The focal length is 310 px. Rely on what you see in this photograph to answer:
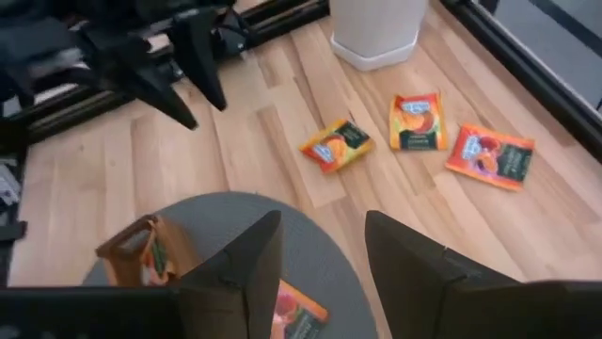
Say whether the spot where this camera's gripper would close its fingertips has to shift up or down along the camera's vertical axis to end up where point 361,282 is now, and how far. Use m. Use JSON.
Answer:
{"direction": "down", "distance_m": 0.096}

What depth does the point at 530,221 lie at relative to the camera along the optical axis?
0.998ft

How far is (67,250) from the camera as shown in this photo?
1.358 feet

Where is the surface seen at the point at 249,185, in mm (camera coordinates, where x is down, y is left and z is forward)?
(18, 63, 396)

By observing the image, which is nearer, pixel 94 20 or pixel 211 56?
pixel 94 20

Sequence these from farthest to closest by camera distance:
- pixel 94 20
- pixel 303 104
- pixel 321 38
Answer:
pixel 321 38
pixel 303 104
pixel 94 20

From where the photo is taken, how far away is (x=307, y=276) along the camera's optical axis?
0.328 metres

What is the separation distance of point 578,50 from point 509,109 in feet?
4.545

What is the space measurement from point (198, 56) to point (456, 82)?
32.3 cm

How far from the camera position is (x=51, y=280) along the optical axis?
400mm

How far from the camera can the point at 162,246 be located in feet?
1.108

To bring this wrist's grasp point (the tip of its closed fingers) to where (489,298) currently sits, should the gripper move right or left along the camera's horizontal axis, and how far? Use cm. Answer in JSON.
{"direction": "right", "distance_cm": 2.1}

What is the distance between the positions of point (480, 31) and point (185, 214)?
46.1cm

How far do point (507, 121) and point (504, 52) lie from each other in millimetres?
96

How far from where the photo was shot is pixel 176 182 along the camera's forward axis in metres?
0.423

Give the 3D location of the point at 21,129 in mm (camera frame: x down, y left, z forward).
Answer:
(-71, 470, 513)

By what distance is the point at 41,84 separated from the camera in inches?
7.90

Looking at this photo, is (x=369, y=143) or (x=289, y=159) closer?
(x=369, y=143)

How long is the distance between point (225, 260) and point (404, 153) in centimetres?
33.6

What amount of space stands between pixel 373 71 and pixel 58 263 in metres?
0.507

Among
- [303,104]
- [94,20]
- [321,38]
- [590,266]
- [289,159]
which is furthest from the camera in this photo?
[321,38]

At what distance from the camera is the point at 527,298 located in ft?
0.139

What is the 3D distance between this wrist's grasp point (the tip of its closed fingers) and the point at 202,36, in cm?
20.9

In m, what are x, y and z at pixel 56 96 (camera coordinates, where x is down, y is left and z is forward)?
(-0.133, 0.432, 0.541)

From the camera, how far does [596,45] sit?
127.6cm

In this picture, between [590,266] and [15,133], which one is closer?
[590,266]

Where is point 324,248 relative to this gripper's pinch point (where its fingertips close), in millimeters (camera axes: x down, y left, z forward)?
(67, -18, 228)
